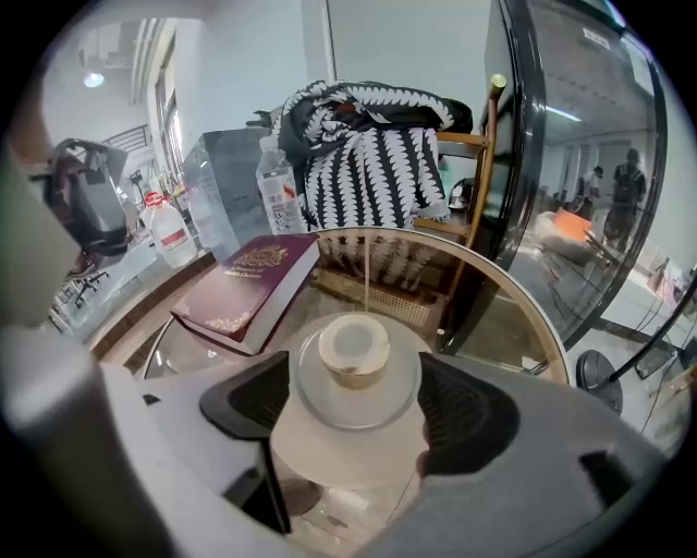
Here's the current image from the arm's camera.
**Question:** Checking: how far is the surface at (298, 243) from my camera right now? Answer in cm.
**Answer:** 27.3

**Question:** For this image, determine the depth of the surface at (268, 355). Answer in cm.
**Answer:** 7.4

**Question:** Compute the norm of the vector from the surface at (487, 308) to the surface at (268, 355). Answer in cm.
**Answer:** 47.9

